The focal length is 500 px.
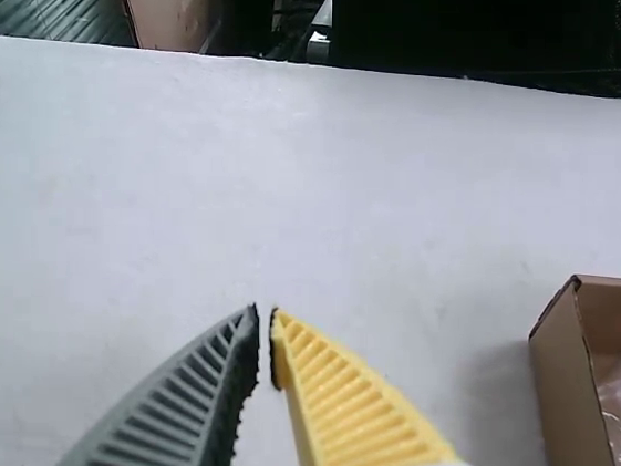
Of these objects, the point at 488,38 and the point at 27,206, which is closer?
the point at 27,206

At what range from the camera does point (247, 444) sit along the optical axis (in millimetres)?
208

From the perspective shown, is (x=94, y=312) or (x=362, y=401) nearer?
(x=362, y=401)

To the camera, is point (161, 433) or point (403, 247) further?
point (403, 247)

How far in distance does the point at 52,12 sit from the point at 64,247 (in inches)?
27.34

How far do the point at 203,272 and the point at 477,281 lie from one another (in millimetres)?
150

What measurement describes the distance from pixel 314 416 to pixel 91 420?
15.9 cm

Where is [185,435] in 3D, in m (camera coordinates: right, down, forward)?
(-0.021, 0.035, 0.084)

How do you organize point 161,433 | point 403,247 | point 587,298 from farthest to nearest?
point 403,247 > point 587,298 > point 161,433

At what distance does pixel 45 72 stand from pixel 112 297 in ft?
0.82

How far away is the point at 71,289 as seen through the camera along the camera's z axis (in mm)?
259

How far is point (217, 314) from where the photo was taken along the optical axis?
0.25 metres

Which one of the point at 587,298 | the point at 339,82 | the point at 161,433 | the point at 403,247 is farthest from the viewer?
the point at 339,82

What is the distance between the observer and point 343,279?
272 millimetres

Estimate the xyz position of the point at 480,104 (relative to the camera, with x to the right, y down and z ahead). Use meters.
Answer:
(0.132, -0.100, 0.396)

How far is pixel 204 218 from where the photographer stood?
0.30 metres

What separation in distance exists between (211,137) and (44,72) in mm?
169

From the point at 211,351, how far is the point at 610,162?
0.34 meters

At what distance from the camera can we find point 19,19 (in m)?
0.75

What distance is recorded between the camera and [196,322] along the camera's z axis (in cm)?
24.9

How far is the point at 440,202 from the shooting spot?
0.32 m

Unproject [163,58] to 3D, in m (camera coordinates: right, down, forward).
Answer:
(-0.126, -0.149, 0.428)

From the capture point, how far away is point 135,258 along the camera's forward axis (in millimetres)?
276
